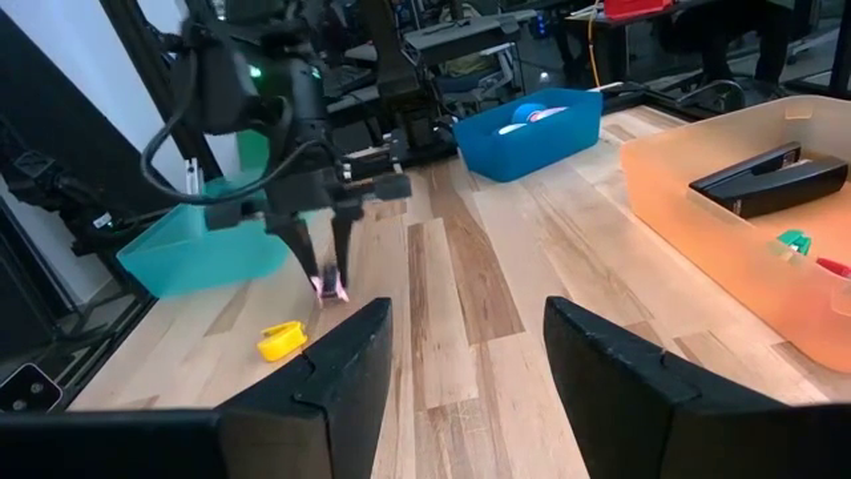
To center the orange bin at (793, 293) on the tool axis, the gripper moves 7.5 inches right and 2.2 inches down.
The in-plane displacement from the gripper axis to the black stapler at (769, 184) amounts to 10.7 inches right and 1.0 inches down.
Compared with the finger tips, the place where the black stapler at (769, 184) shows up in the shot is higher.
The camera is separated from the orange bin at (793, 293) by 9.4 inches.
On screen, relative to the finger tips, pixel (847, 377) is lower.
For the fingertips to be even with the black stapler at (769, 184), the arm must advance 10.2 inches.
